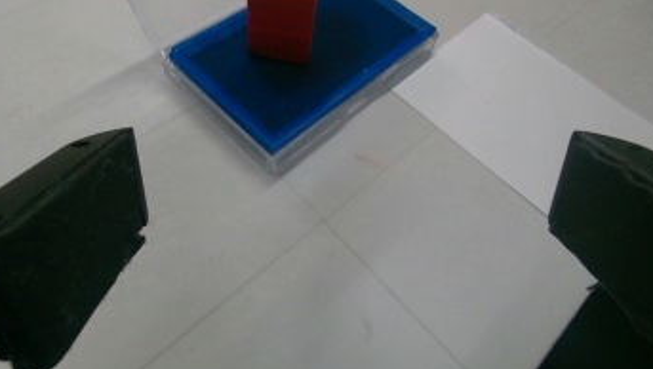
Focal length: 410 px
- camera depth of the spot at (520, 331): 18.2 centimeters
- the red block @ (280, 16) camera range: 19.8 centimeters
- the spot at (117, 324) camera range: 16.1 centimeters
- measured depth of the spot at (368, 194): 20.4 centimeters
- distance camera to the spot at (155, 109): 21.3 centimeters
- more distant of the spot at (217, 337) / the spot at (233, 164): The spot at (233, 164)
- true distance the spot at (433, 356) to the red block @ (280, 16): 16.8 centimeters
